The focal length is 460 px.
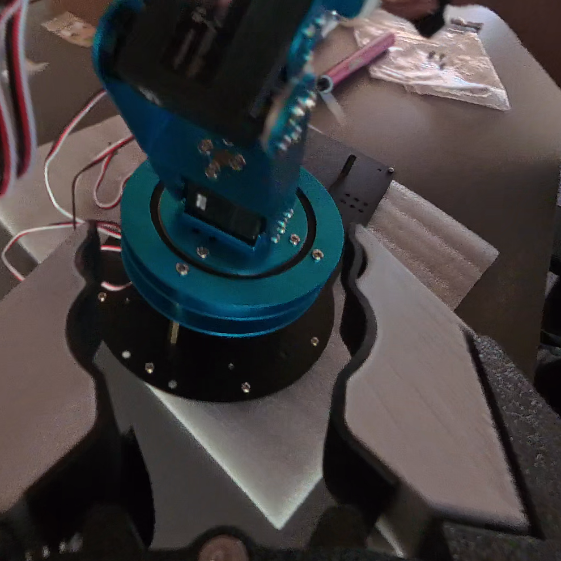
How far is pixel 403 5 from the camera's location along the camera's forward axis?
386mm

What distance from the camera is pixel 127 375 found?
0.26 m

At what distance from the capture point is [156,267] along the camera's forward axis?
210 millimetres

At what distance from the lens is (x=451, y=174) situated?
1.498 feet

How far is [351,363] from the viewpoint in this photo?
8.6 centimetres

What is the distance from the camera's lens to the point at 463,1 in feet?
1.31

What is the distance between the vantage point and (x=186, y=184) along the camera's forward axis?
212mm

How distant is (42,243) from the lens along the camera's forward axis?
291 millimetres
